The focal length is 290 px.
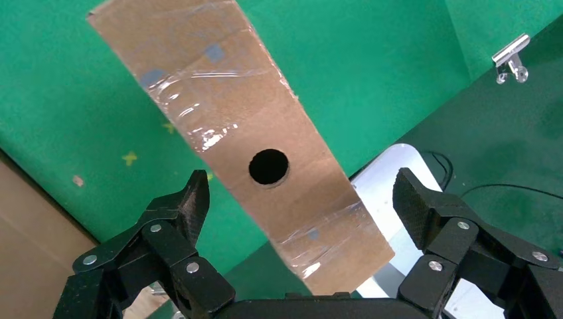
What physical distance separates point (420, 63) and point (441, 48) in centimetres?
4.4

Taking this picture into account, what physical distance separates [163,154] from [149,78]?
254 millimetres

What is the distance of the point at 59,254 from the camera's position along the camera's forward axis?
0.292 meters

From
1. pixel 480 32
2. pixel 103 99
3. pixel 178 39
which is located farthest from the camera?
pixel 480 32

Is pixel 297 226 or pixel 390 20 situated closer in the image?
pixel 297 226

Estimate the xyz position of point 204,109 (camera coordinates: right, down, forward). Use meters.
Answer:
(-0.033, -0.022, 0.122)

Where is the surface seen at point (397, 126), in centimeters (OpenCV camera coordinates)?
(17.9, -5.7, 44.8)

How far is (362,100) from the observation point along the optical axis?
41.9 centimetres

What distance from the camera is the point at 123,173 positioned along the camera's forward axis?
339mm

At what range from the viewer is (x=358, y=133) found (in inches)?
16.93

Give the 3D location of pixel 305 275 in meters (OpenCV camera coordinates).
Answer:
(0.013, 0.060, 0.153)

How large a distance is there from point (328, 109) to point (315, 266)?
0.288 m

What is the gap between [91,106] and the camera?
12.21 inches

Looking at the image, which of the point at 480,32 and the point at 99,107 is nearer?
the point at 99,107

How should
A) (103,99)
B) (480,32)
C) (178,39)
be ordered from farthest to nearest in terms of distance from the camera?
(480,32), (103,99), (178,39)

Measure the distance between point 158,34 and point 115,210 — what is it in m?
0.303

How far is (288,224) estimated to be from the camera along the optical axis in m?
0.144

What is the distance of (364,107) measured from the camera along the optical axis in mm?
423

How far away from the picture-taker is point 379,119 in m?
0.436

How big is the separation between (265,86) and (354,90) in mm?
313

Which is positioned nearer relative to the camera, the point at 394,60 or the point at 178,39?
the point at 178,39

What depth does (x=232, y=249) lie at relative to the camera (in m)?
0.415

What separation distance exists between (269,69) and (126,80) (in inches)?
10.09
